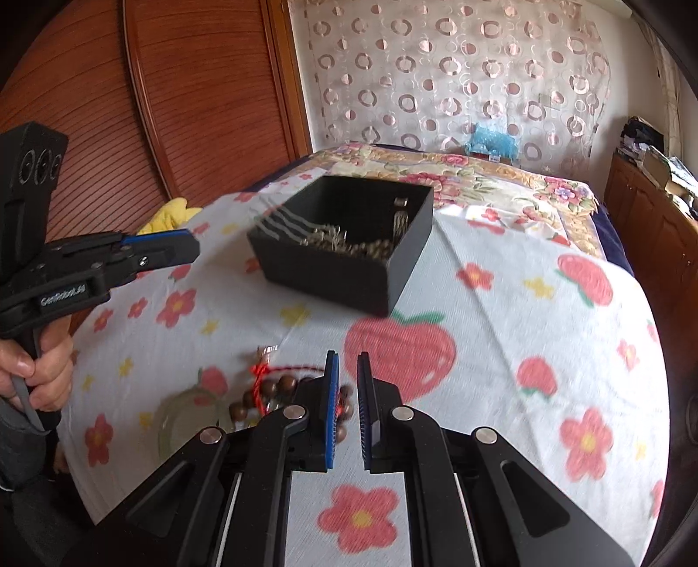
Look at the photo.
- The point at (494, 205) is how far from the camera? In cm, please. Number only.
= 83
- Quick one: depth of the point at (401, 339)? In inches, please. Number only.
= 7
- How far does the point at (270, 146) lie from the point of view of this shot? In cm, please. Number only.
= 111
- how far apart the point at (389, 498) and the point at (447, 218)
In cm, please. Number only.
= 28
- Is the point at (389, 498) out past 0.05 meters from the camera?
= Yep
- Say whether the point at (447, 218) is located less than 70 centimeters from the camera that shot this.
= Yep
